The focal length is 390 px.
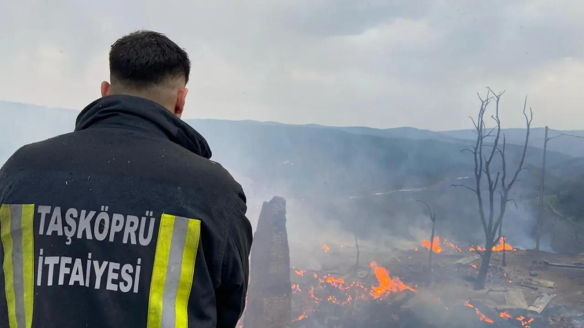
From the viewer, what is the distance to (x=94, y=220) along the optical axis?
1188 millimetres

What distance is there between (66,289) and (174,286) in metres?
0.32

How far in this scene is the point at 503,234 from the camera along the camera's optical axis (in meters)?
16.4

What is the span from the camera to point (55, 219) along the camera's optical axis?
1.19 metres

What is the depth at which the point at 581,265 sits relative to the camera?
12.9m

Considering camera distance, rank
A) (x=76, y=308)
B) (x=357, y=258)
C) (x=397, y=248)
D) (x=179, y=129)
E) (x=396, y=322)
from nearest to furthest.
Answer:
(x=76, y=308) → (x=179, y=129) → (x=396, y=322) → (x=357, y=258) → (x=397, y=248)

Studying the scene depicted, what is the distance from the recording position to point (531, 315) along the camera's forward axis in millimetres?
11125

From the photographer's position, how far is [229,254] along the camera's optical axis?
1328 mm

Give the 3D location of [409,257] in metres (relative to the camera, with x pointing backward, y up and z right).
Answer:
(-15.98, -3.89, 4.86)

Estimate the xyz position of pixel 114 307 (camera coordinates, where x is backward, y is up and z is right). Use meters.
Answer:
(-1.17, -0.44, -0.54)

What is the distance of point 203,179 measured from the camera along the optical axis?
1282mm

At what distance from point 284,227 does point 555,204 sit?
11.2m

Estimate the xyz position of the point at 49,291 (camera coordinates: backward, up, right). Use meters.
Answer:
(-1.19, -0.40, -0.75)

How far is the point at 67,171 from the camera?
121 centimetres

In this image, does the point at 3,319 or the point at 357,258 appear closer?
the point at 3,319

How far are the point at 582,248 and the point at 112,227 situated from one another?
1740cm

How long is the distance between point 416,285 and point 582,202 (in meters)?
7.18

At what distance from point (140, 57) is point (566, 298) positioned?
13.9m

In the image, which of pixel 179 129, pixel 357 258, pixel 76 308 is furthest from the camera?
pixel 357 258

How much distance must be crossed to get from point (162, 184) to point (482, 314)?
12.7m

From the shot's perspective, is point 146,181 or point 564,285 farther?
point 564,285

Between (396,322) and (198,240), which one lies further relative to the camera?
(396,322)

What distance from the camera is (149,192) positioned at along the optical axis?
1219 mm
